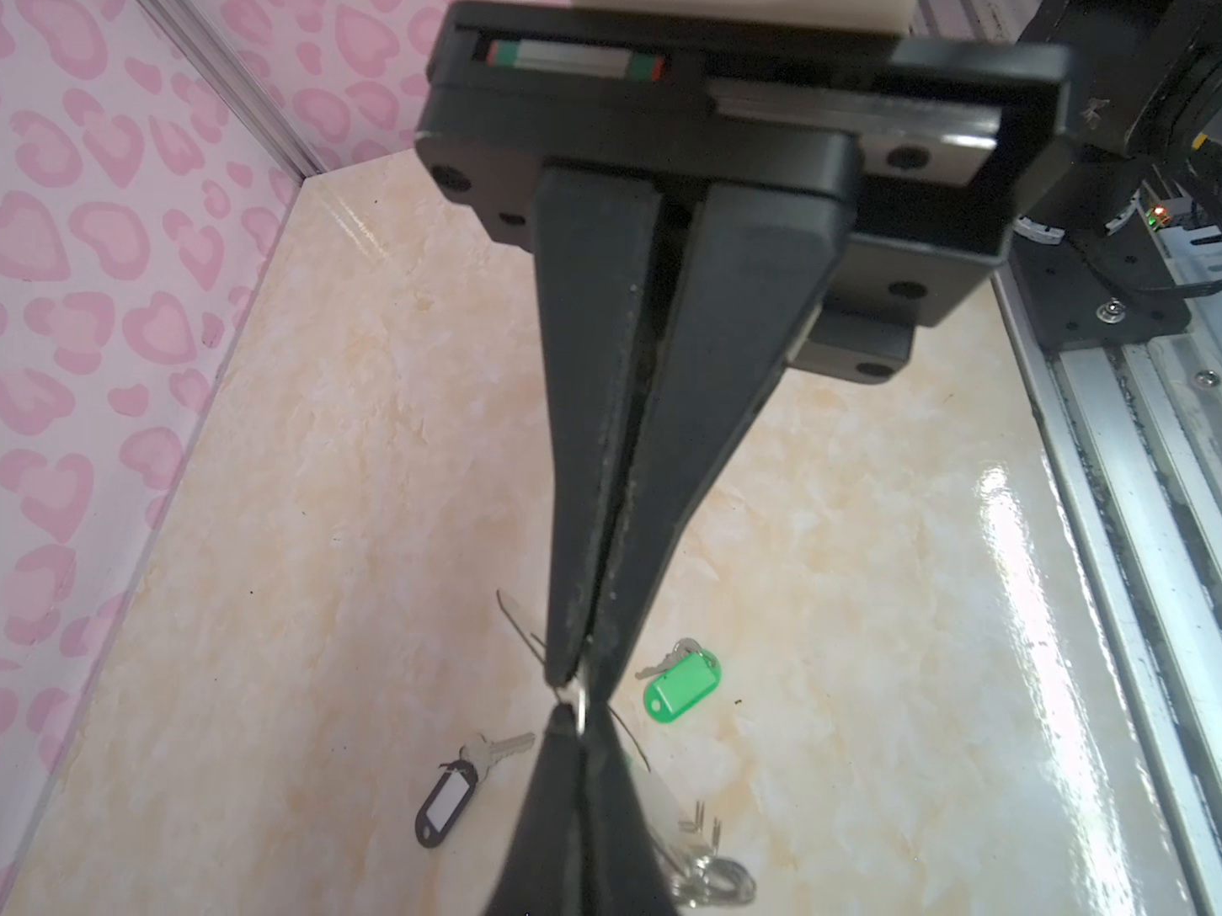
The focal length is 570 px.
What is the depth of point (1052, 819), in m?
0.256
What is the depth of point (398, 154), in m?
0.703
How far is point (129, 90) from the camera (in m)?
0.583
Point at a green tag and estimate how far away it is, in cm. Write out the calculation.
Position in the image: (691, 679)
Opposite edges: (647, 712), (718, 661)
Span in pixels = sqrt((718 - 647)^2 + (712 - 661)^2) = 87 px
Physical span ≈ 5.0 cm
Distance = focal length * physical span / span in pixels = 570 * 5.0 / 87 = 32.8 cm
